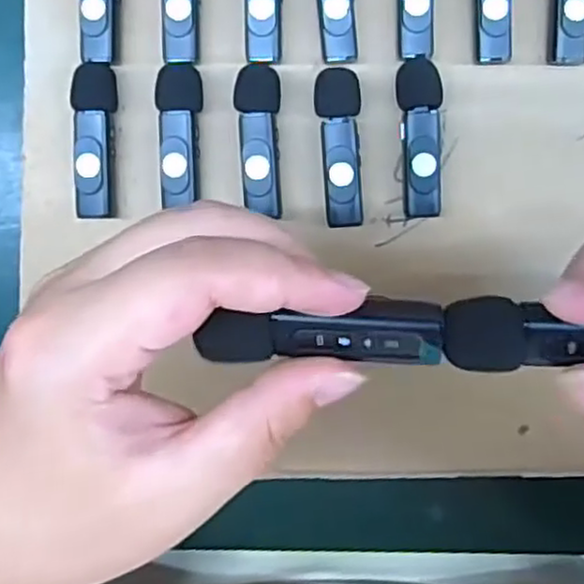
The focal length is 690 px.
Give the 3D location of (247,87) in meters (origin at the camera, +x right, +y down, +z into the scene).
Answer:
(-0.018, -0.086, 0.281)

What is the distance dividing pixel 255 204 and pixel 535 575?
219 millimetres

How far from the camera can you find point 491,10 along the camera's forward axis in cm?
27.1

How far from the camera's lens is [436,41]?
0.925 ft

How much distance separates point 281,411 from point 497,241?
16.0 cm

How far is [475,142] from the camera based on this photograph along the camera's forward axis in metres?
0.294

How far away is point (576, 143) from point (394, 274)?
99mm

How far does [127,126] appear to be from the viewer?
29.3cm

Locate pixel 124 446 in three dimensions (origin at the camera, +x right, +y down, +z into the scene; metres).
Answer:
(-0.040, 0.035, 0.176)

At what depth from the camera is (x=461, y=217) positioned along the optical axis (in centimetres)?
30.1

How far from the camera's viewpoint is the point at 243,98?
11.08 inches

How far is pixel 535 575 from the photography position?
0.349m

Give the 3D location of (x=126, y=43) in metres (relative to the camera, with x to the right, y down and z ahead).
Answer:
(-0.072, -0.108, 0.287)

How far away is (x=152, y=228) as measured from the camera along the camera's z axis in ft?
0.603

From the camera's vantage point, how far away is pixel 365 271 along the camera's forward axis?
0.307m

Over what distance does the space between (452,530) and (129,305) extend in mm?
235
